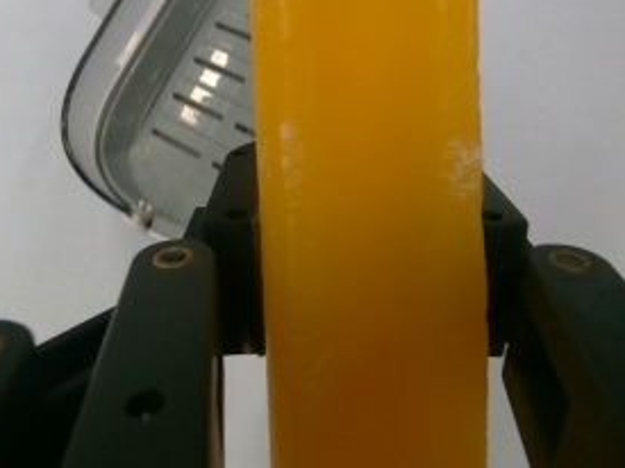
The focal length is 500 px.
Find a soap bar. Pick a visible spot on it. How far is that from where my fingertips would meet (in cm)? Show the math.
Where the fingertips would meet: at (333, 174), depth: about 10.8 cm
Soap bar: at (362, 17), depth: about 7.2 cm
Ahead = object depth - fingertip depth = 7.2 - 10.8 = -3.6 cm
Right of the fingertips: about 0.3 cm
Down from the fingertips: about -2.2 cm
Total distance = sqrt(ahead^2 + right^2 + down^2) = sqrt((-3.6)^2 + 0.3^2 + (-2.2)^2) = 4.2 cm
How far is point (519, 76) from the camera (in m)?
0.212
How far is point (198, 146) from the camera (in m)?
0.176
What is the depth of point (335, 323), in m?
0.073
